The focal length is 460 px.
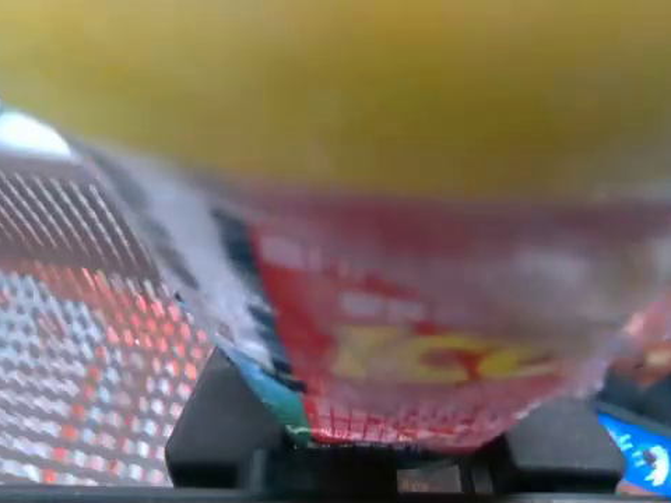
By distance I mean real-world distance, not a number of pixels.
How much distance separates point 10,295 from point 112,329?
7.9 centimetres

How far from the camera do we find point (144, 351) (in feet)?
0.900

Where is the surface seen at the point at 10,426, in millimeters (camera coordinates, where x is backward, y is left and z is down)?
(-259, 189, 102)

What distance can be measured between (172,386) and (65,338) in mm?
80

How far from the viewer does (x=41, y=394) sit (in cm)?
26.6

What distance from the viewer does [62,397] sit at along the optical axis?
0.265 metres

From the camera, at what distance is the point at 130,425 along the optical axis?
0.842ft

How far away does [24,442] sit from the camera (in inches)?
10.01

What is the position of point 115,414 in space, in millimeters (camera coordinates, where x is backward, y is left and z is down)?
(-259, 127, 94)

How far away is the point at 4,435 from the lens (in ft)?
0.842

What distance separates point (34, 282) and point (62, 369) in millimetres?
67

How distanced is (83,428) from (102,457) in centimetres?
2.2

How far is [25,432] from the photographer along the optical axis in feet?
0.843

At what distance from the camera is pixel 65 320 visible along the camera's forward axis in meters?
0.286

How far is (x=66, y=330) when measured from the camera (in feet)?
0.929

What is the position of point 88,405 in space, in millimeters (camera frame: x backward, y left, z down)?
(-263, 145, 91)
